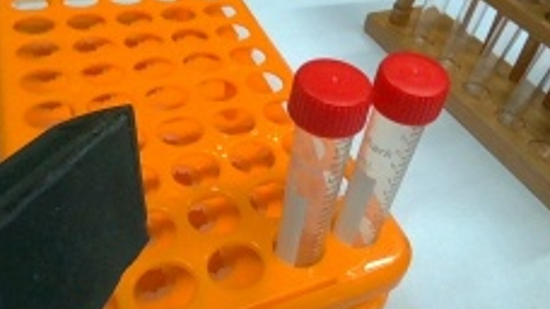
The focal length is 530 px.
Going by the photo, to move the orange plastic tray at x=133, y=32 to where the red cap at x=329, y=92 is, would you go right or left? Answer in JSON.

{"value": "right"}

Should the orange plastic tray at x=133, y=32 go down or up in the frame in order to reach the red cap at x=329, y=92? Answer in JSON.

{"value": "down"}

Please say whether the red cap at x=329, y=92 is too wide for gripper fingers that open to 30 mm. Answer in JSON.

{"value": false}

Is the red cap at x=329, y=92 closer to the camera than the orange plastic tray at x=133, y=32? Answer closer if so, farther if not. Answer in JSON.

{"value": "closer"}

